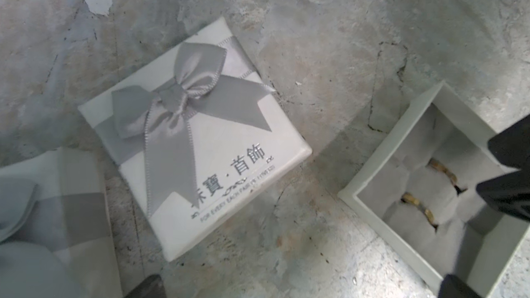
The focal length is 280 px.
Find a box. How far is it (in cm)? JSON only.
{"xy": [229, 145], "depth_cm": 12.1}
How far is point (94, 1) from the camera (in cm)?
16.8
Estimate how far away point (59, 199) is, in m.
0.112
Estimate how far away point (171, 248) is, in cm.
11.4
